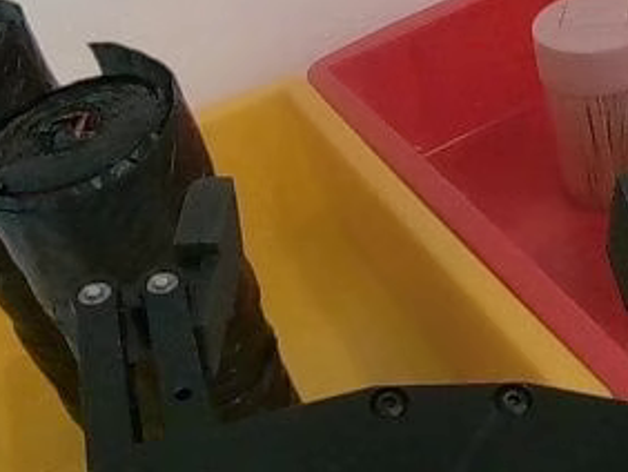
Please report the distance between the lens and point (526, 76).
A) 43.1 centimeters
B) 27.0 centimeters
A)
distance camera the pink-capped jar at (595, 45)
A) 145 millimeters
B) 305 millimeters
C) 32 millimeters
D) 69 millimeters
B)
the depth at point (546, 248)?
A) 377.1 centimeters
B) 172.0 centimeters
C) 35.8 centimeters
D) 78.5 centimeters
C)
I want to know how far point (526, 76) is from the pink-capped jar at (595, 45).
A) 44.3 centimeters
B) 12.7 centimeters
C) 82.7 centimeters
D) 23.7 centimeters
B)
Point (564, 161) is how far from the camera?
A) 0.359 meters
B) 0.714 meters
A)
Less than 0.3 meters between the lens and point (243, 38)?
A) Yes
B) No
B)
